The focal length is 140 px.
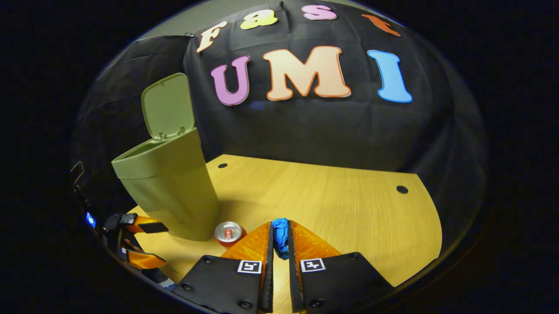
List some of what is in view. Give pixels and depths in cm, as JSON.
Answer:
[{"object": "light wooden desktop", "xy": [332, 205], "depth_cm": 40.5}, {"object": "blue crumpled paper ball", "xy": [280, 235], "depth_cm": 10.9}]

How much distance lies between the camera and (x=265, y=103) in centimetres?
61.3

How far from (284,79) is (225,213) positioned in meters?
0.655

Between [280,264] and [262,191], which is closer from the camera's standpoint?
[280,264]

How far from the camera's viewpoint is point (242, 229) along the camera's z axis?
0.223 m

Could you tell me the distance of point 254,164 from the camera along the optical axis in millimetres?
782

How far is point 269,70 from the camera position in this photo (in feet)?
1.684

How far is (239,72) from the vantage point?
0.569 m

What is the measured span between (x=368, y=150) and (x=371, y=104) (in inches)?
9.18

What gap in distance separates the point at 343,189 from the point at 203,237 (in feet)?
1.646

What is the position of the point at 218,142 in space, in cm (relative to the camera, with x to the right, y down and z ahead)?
(-44.2, -15.0, 90.6)

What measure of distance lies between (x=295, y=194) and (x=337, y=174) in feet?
0.769

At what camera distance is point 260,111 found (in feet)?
2.117

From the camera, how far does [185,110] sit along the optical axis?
292 millimetres

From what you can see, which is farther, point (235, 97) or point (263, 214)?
point (235, 97)

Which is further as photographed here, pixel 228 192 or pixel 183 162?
pixel 228 192

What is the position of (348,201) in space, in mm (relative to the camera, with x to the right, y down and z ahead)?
(229, 153, 404)

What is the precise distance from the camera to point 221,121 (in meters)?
0.791
